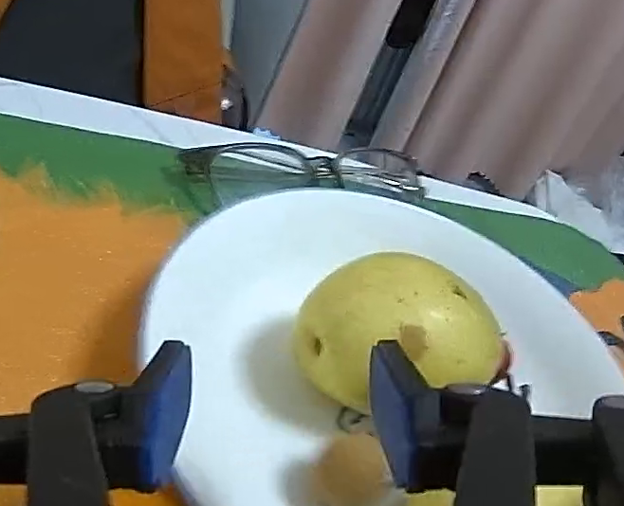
- How far is the surface at <5, 227> from me, looking through this camera (cm)?
- The depth is 27.6 cm.
- Tell me if the surface at <572, 395> is farther away than the surface at <64, 339>.
- Yes.
- Camera-to-surface at <277, 260> range (cm)?
- Its depth is about 28.3 cm.
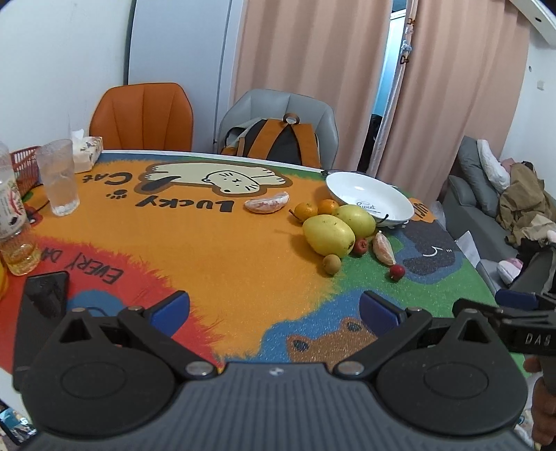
- How far is the surface at <368, 54> from me, looking through this camera (cm)?
- The depth is 132.2 cm.
- Tell me if the surface at <119, 171> is farther away than the surface at <267, 13>.
- No.
- Camera-to-surface at <153, 342> range (cm)?
- Its depth is about 6.8 cm.
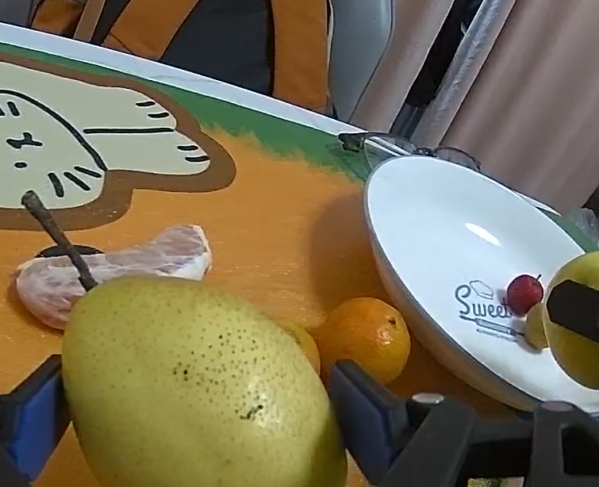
- How far is the surface at <115, 38> from me, looking through this camera (cm)?
- The depth is 58.3 cm.
- Tell me if the surface at <423, 110> is farther away than the surface at <173, 195>.
- Yes.
- Camera-to-surface at <210, 47> range (cm)?
- Its depth is about 61.9 cm.
